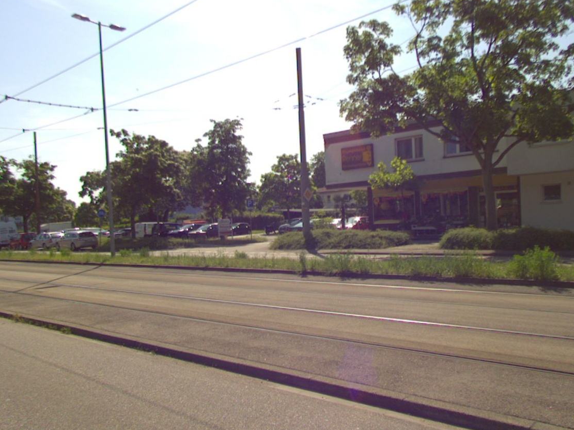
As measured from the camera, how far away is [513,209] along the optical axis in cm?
2945

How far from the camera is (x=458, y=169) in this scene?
28.9m

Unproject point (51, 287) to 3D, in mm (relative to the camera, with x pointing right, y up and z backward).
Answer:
(-6680, -2013, -14632)

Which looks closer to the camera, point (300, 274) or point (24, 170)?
point (300, 274)

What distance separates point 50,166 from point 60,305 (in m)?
48.3

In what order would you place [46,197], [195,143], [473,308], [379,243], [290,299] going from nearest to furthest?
[473,308] < [290,299] < [379,243] < [195,143] < [46,197]

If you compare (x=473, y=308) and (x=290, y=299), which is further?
(x=290, y=299)

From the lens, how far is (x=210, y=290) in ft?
39.5

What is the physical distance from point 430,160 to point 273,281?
19.3 meters

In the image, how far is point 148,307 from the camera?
10016mm

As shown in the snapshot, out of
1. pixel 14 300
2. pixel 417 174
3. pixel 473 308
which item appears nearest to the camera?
pixel 473 308

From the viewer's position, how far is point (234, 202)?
41.6m

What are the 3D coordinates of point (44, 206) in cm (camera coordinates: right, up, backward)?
(-2592, 88, -5515)

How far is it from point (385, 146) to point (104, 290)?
22327 millimetres

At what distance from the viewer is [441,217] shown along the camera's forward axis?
1219 inches

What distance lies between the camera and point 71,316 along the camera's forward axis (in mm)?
9150

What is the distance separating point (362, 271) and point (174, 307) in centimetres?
485

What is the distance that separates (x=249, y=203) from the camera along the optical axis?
134 feet

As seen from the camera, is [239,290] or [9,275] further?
[9,275]

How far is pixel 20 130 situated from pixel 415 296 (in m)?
18.4

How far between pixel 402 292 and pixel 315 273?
352 cm

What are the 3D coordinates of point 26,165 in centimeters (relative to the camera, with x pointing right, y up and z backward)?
(-2602, 478, -5178)

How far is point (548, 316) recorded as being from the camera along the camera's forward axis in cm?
709
